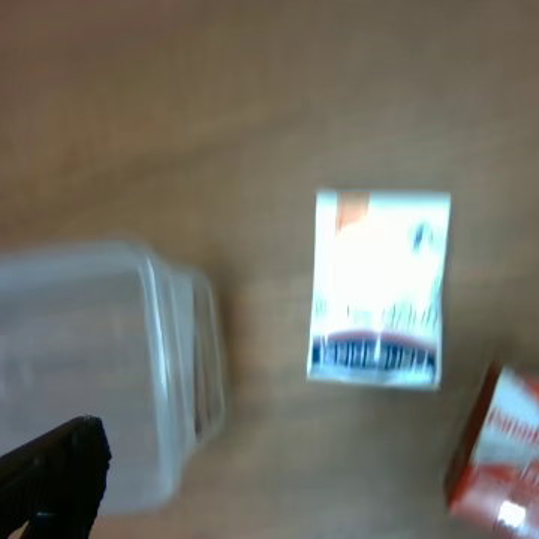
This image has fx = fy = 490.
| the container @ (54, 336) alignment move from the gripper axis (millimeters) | left: 205 / down: 122 |
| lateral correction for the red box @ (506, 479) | right |
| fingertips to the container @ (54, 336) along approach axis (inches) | 9.0 |
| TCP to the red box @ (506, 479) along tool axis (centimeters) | 12.7 |
